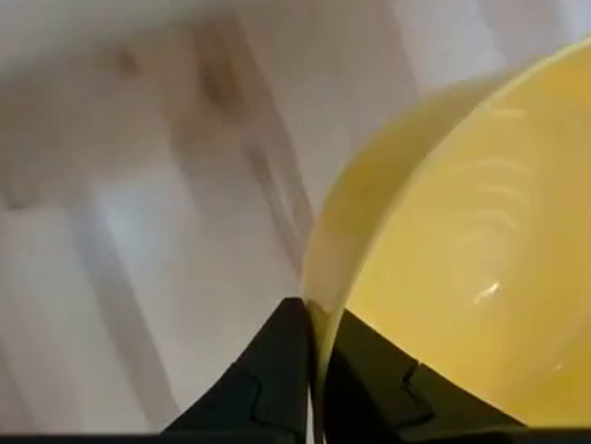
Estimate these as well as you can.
What's the depth to the spot at (141, 156)?
Answer: 262 millimetres
Not the pixel distance, the real one: how far is the spot at (106, 64) from the spot at (36, 356)?
Answer: 152 millimetres
What distance separates the spot at (36, 356) from the camera?
Answer: 257 millimetres
I'd like the distance from the camera to the spot at (574, 379).
Answer: 151 millimetres
